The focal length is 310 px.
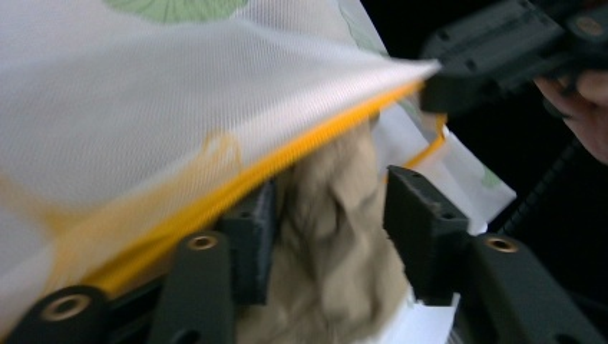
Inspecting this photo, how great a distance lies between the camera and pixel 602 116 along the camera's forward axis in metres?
0.167

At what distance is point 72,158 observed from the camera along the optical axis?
110mm

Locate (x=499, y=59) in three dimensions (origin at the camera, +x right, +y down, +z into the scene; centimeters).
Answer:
(6.1, -3.5, 9.5)

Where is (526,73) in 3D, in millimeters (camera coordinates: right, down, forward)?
(72, -31, 99)

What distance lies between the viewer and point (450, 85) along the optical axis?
9.9 cm

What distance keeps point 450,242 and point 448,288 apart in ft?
0.035

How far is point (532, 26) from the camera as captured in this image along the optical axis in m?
0.097

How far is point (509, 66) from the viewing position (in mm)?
96

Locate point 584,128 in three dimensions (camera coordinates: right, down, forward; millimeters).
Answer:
(162, -25, 178)

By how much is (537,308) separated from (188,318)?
0.056 metres

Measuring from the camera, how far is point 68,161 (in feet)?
0.358

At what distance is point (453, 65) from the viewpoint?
0.098 meters

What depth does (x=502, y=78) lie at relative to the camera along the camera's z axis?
0.098 metres

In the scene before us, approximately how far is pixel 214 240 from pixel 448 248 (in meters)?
0.052

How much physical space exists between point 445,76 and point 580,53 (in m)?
0.042

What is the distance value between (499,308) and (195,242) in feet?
0.198

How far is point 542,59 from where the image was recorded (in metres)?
0.099
